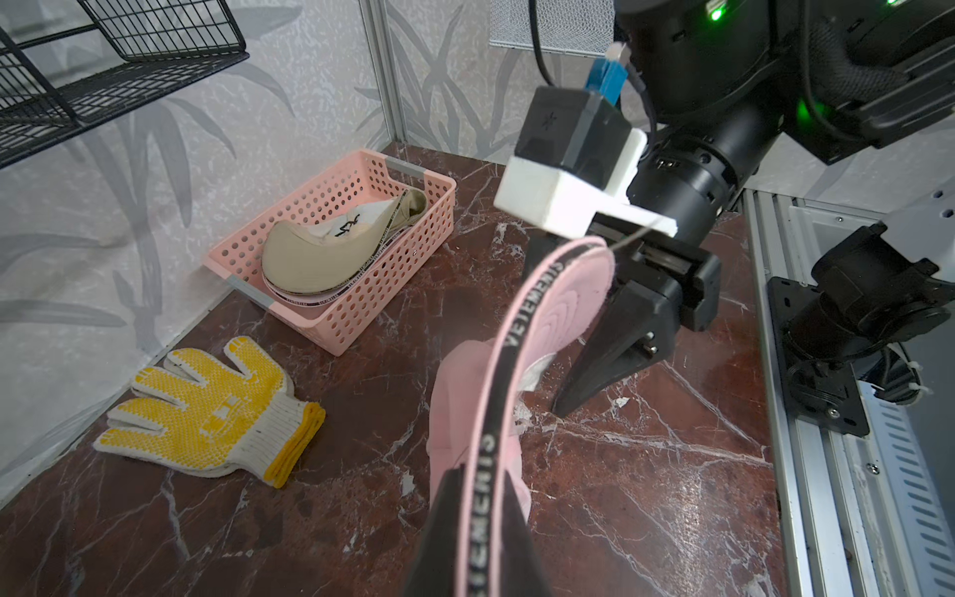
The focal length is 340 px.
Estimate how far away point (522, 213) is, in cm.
12.7
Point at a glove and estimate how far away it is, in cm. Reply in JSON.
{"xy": [207, 408], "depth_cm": 37.8}
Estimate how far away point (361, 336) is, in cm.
44.6
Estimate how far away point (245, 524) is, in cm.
32.1
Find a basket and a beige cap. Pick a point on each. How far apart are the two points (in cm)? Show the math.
Basket: at (361, 310), depth: about 42.6 cm
Beige cap: at (304, 258), depth: about 41.0 cm
Difference across the image: about 8.9 cm
Depth difference = 42.6 - 41.0 = 1.6 cm
Straight-line distance = sqrt(difference across the image^2 + depth difference^2) = sqrt(8.9^2 + 1.6^2) = 9.0 cm
